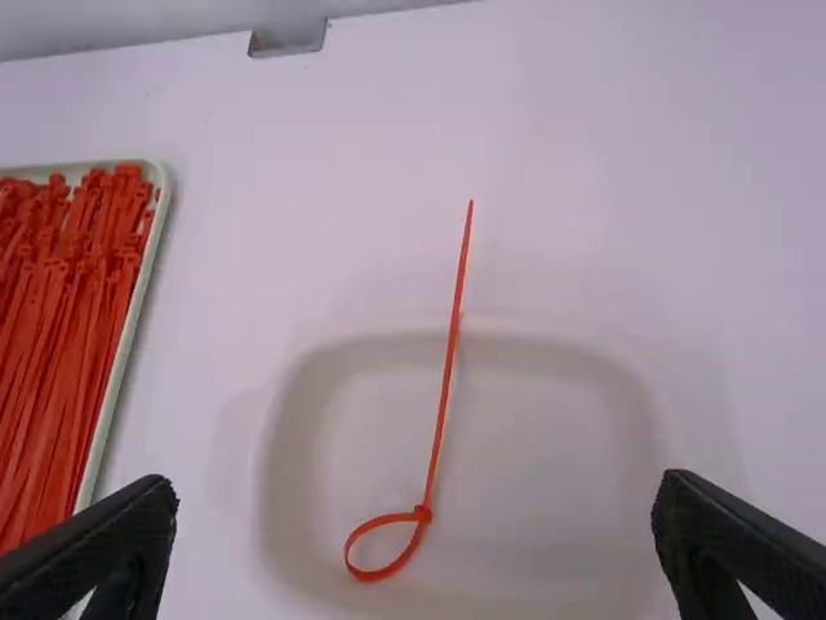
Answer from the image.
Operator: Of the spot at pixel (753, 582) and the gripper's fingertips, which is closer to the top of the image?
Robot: The gripper's fingertips
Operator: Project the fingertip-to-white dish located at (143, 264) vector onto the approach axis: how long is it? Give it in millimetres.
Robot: 242
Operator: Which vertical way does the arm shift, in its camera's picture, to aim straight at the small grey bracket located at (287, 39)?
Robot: up
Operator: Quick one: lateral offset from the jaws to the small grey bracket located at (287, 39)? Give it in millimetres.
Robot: left 104
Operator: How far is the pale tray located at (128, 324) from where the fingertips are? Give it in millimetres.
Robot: 291
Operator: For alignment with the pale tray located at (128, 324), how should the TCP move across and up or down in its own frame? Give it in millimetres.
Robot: left 184, down 72
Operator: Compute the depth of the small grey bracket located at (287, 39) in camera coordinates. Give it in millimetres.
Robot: 401
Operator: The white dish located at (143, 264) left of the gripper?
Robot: Yes
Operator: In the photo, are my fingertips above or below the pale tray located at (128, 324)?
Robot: Below
